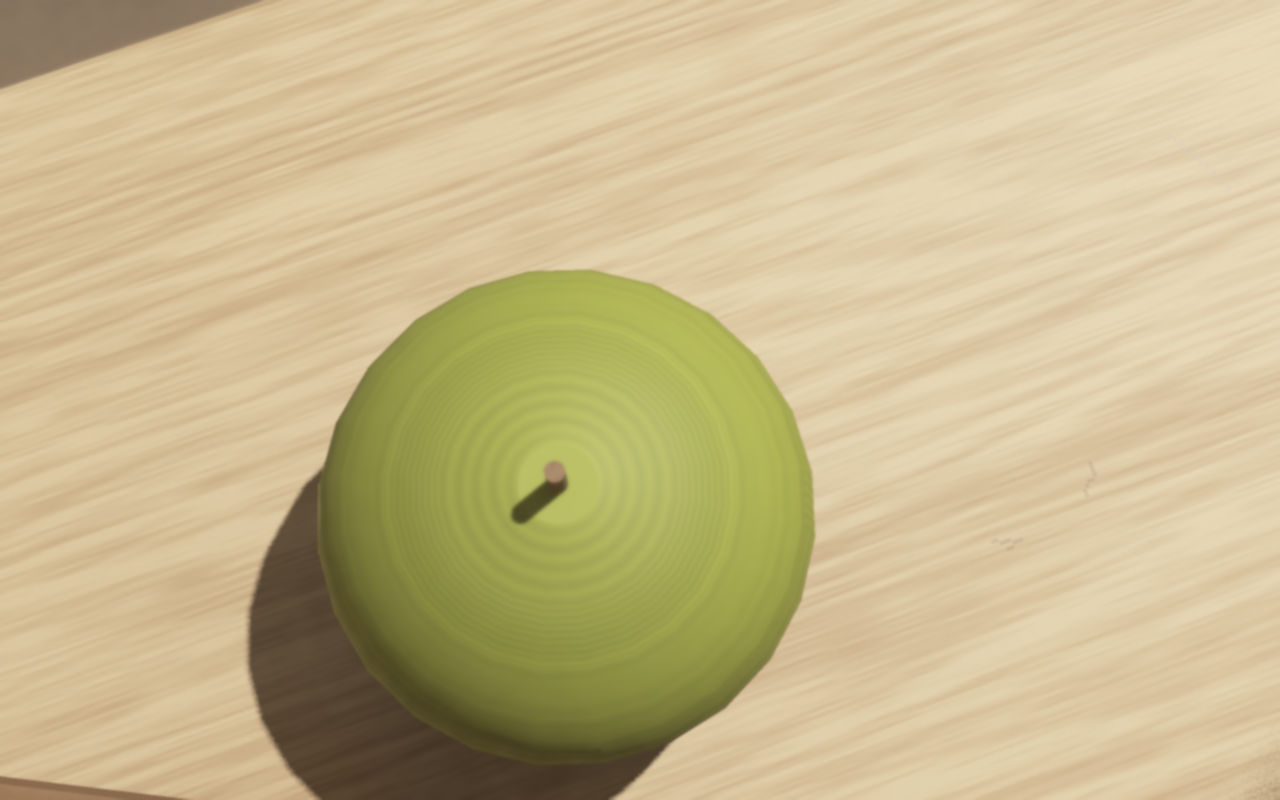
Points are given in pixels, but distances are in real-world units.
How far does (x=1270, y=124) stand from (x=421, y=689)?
16.6 cm

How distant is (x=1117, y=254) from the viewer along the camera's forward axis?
276 millimetres

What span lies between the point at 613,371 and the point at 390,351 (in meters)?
0.033

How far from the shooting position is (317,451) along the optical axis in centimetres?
27.0

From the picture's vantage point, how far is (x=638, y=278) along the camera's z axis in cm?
27.5

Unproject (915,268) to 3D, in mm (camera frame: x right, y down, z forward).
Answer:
(44, -21, 276)

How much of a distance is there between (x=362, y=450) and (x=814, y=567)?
0.082 meters

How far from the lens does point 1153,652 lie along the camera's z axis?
0.265m

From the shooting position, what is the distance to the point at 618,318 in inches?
8.56

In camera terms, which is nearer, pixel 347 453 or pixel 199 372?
pixel 347 453

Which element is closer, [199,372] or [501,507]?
[501,507]

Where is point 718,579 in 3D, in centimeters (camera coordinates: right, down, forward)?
(1.0, 2.2, 21.1)

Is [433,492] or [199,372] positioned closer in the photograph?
[433,492]

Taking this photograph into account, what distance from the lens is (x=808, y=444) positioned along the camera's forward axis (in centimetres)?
27.0

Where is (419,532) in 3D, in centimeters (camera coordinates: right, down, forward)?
(-2.7, 1.6, 20.9)

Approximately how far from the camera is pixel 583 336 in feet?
0.703

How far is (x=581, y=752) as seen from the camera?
0.723 ft

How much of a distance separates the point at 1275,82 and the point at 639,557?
147 millimetres

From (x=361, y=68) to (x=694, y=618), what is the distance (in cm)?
12.0

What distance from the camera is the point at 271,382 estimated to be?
27.2 centimetres
